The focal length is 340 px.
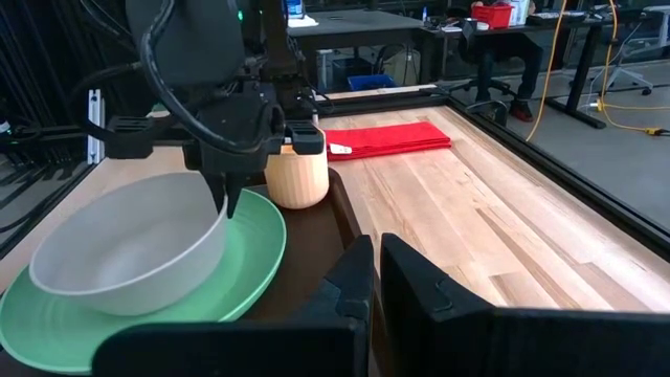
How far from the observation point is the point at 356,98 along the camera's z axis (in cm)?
84.7

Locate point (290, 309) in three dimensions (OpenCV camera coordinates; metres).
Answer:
(-0.047, 0.111, 0.314)

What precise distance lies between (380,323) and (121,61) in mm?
696

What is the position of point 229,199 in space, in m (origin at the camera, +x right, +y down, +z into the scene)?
(-0.109, 0.009, 0.333)

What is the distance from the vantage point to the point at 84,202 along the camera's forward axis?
0.50 m

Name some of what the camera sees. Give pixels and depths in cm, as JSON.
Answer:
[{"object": "bowl", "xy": [127, 246], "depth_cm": 37.0}, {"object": "green plate", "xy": [257, 257], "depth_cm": 35.8}]

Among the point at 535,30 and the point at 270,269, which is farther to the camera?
the point at 535,30

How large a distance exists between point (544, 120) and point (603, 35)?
88.8 centimetres

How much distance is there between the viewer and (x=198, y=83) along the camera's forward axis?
0.20 metres

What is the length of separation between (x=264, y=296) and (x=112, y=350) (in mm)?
312

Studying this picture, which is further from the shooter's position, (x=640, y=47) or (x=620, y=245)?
(x=640, y=47)

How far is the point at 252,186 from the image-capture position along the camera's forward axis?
508 millimetres

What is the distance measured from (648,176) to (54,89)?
13.353ft

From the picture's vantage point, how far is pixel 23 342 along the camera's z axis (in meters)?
0.26

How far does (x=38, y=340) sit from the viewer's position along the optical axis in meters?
0.27

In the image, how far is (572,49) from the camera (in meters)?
3.61

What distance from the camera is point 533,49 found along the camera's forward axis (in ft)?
9.22

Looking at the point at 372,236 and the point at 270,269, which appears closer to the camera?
the point at 270,269
